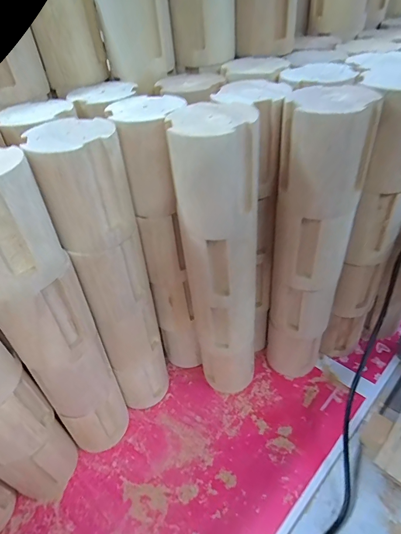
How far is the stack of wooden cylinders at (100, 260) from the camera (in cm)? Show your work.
Endpoints: (54, 120), (165, 394)
Real size ≈ 35.5 cm
Apparent size = sqrt((165 - 54)^2 + (394 - 120)^2) = 296 px
Focal length ≈ 340 px
Distance from the camera = focal length * real size / apparent size = 340 * 35.5 / 296 = 40.8 cm
